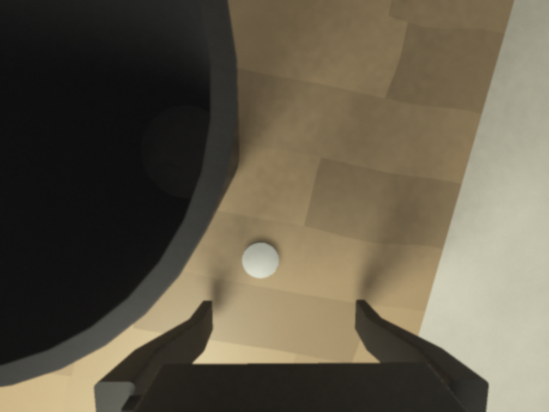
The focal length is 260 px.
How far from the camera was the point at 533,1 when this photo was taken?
0.452 ft

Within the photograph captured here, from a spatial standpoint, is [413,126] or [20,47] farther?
[413,126]

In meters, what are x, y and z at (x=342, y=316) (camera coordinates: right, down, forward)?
(0.041, 0.066, 0.157)

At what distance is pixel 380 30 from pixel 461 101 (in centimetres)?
5.9

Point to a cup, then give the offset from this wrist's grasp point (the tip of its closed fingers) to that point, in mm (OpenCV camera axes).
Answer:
(105, 165), offset (-77, -79, -37)

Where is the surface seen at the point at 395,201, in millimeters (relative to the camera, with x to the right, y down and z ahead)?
(69, -3, 149)

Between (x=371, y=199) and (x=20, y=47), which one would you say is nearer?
(x=20, y=47)

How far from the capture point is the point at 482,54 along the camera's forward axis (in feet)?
0.460

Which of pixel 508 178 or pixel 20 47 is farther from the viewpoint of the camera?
pixel 508 178

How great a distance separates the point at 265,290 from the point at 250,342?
0.034 m

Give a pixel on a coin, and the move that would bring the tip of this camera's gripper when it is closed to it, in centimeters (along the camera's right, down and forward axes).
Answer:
(260,259), offset (-1.4, -3.1, 0.2)

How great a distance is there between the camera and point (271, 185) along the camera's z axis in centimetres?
14.6

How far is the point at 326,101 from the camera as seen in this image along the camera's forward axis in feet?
0.463

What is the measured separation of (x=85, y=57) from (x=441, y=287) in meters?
0.201

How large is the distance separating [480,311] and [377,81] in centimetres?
15.1

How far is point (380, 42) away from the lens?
13.8 cm

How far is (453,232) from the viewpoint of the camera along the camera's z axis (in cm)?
15.3

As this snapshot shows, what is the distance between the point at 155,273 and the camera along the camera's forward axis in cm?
3.3

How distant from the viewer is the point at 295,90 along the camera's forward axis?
0.140 metres
